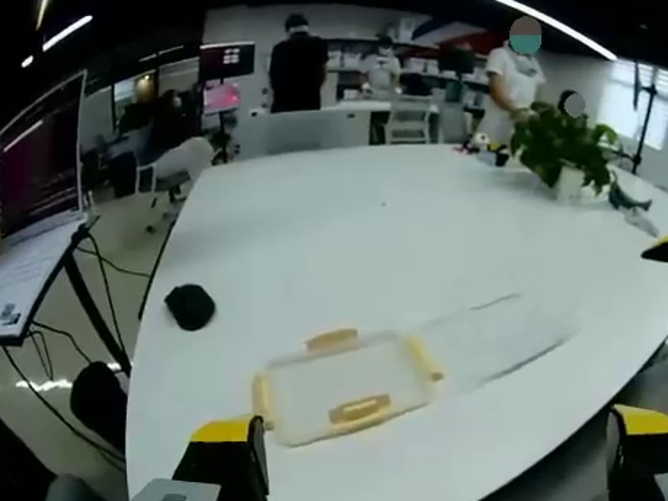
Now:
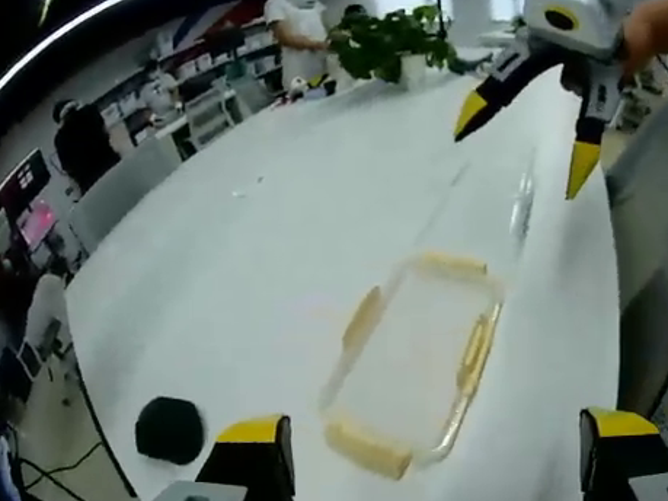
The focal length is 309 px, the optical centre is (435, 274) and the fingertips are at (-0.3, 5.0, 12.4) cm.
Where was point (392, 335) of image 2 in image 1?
[339, 365]
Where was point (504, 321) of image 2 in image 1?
[409, 416]
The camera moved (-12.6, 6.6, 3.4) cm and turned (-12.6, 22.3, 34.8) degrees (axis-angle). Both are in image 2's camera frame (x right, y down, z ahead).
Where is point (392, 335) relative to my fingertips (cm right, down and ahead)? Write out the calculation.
Match in image 1: (339, 365)
Lens distortion: small
With the camera's turn undone = (339, 365) rotated by (12.6, -22.3, -34.8) degrees = (265, 387)
Disparity in x = 265 - 392 = -127 px
Pixels from centre = 265 - 435 = -170 px
Depth = (focal length * move right - pixels from centre * move ahead) / disparity = (309 * (-12.6) - (-170) * 3.4) / (-127) = (-3893.4 - (-578)) / (-127) = -3315.4 / (-127) = 26.1 cm
Right of the camera ~ -3.8 cm
Down from the camera ~ 5.3 cm
Offset = (right, down, depth) - fingertips = (-3.8, 5.3, 26.1) - (-0.3, 5.0, 12.4) = (-3.5, 0.3, 13.7) cm
Between the fingers? no
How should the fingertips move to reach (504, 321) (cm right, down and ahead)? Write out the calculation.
Match in image 1: (409, 416)
Lens distortion: small
With the camera's turn undone = (409, 416) rotated by (12.6, -22.3, -34.8) degrees = (361, 374)
Disparity in x = 361 - 504 = -143 px
Pixels from centre = 361 - 435 = -74 px
Depth = (focal length * move right - pixels from centre * move ahead) / disparity = (309 * (-12.6) - (-74) * 3.4) / (-143) = (-3893.4 - (-251.6)) / (-143) = -3641.8 / (-143) = 25.5 cm
Right of the camera ~ 5.8 cm
Down from the camera ~ 4.0 cm
Offset = (right, down, depth) - fingertips = (5.8, 4.0, 25.5) - (-0.3, 5.0, 12.4) = (6.1, -1.0, 13.1) cm
Between the fingers? no
